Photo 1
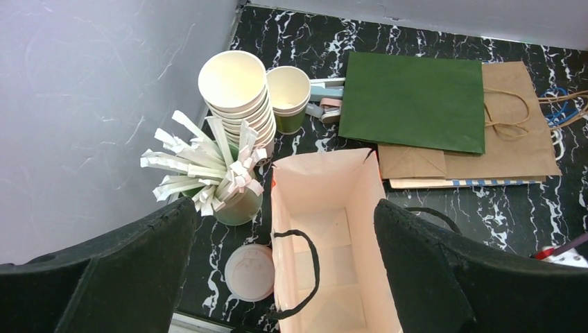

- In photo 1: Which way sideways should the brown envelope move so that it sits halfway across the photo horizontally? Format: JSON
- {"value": "left"}
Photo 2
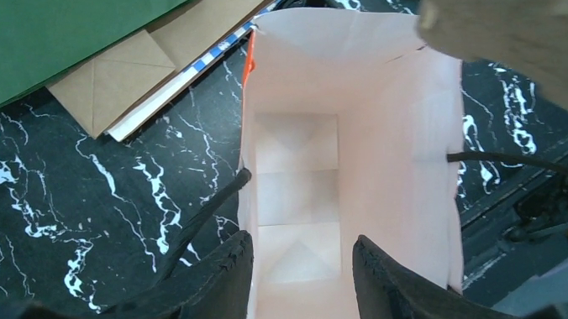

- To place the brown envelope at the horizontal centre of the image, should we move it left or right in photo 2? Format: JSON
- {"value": "right"}
